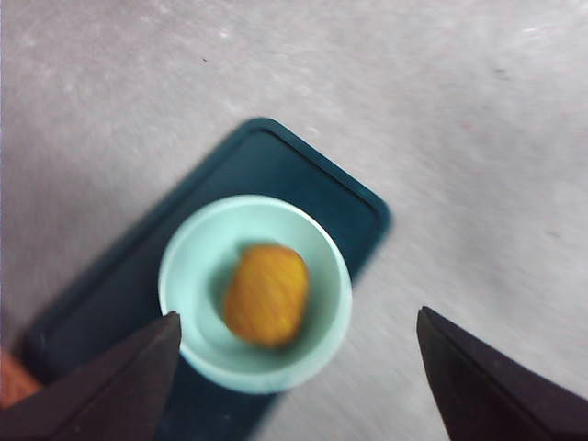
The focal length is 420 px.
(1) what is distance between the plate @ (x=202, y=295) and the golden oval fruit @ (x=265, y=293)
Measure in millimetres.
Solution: 58 millimetres
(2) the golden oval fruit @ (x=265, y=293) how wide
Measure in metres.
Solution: 0.056 metres
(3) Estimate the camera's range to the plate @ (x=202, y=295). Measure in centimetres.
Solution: 31.7 centimetres
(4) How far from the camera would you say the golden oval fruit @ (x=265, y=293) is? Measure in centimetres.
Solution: 28.8 centimetres
